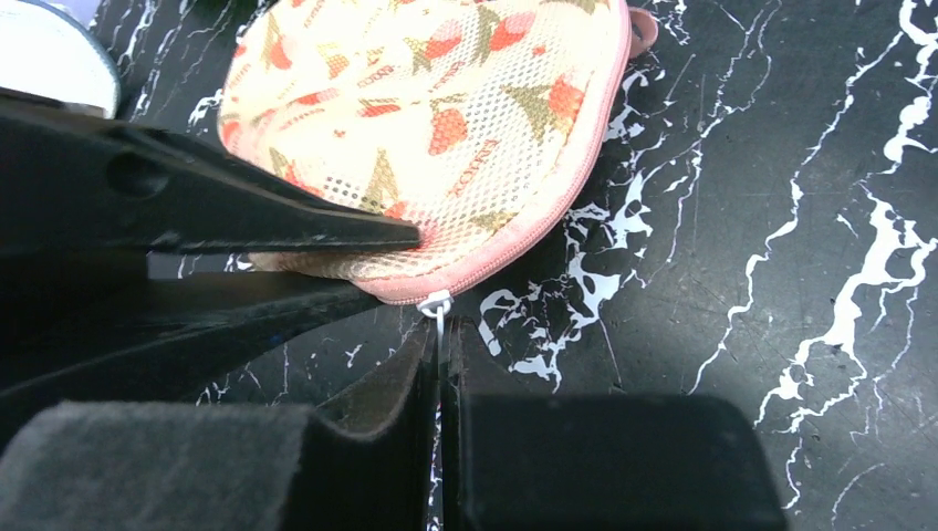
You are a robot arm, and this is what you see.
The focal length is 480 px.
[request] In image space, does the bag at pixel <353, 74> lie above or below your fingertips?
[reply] Above.
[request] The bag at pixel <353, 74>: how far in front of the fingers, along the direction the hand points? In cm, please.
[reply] 11.9 centimetres.
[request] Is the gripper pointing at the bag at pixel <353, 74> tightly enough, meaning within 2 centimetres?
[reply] No.
